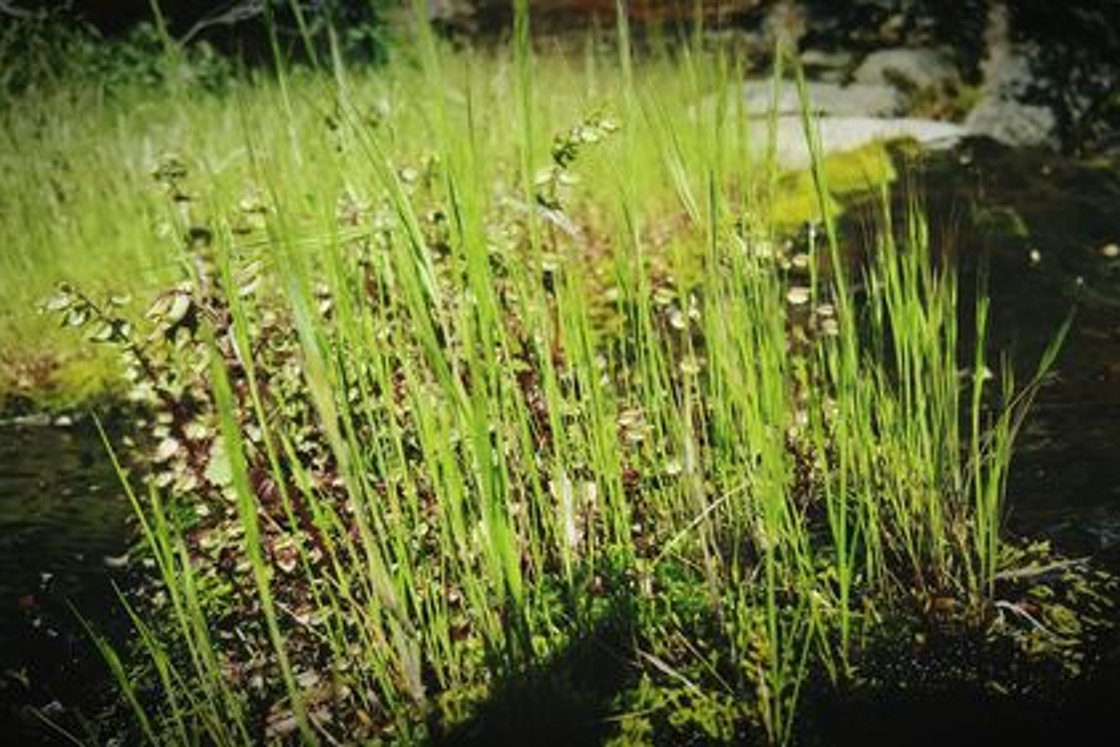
So how far away from us is the gray rock @ (x=855, y=136) in this picture?

Somewhere near 5.0 ft.

